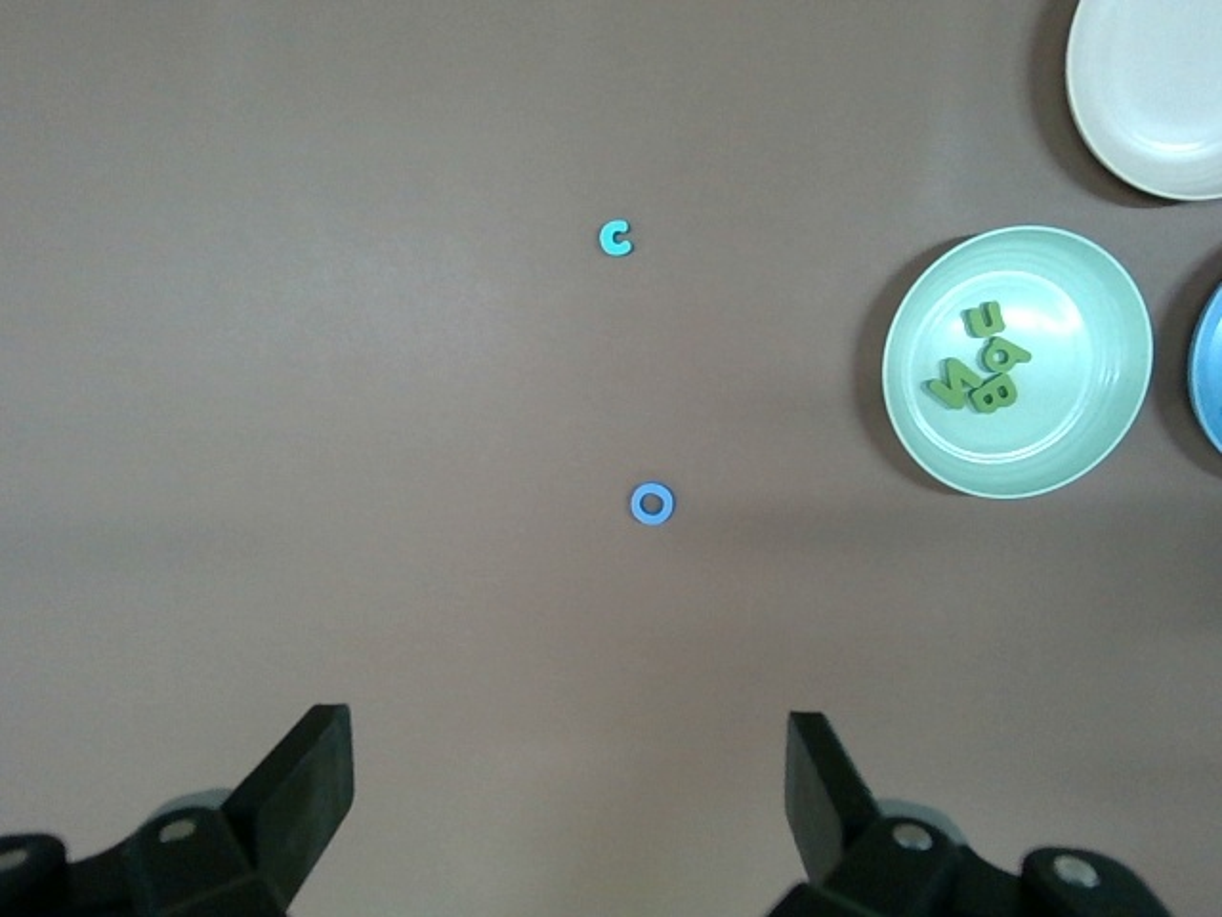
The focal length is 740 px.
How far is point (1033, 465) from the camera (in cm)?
56.2
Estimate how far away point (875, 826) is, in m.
0.109
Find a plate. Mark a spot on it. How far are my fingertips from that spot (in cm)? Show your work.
Where the fingertips would meet: pixel (570, 746), depth ~ 16.4 cm
Plate: pixel (1020, 342), depth ~ 55.5 cm
Ahead = object depth - fingertip depth = 55.5 - 16.4 = 39.1 cm
Right of the fingertips ~ 31.5 cm
Down from the fingertips ~ -15.6 cm
Straight-line distance = sqrt(ahead**2 + right**2 + down**2) = sqrt(39.1**2 + 31.5**2 + (-15.6)**2) = 52.6 cm
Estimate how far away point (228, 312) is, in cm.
55.7
